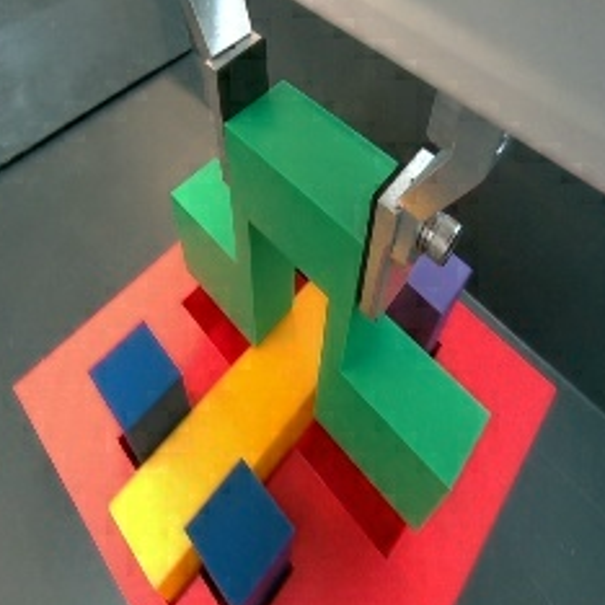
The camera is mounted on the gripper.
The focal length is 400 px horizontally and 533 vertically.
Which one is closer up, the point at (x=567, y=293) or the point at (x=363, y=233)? The point at (x=363, y=233).
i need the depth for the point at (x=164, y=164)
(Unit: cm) 39.0 centimeters.
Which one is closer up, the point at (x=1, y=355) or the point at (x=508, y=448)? The point at (x=508, y=448).
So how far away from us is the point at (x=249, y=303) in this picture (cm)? 19.9 centimeters.
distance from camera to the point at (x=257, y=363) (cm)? 21.2 centimeters.
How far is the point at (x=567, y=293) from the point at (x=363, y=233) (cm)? 24.2 centimeters.
